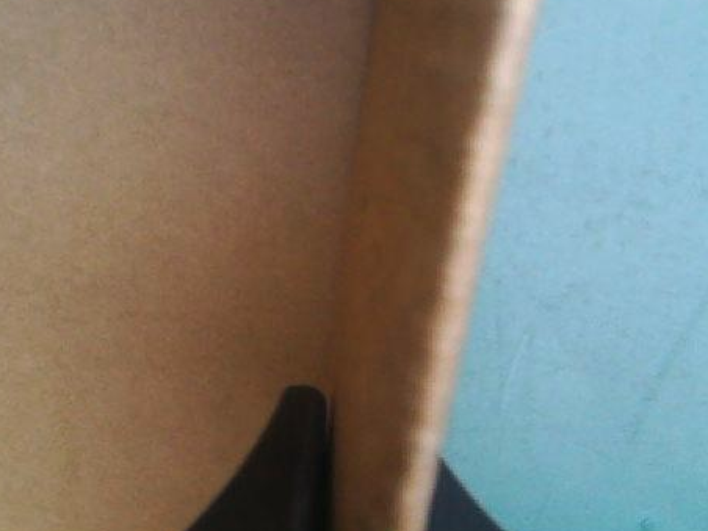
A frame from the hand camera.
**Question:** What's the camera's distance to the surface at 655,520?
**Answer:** ~0.239 m.

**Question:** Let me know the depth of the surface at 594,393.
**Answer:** ~0.235 m.

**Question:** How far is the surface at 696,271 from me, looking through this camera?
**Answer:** ~0.233 m.

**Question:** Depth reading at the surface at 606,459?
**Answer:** ~0.237 m.

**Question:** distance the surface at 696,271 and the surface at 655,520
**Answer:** ~0.076 m.

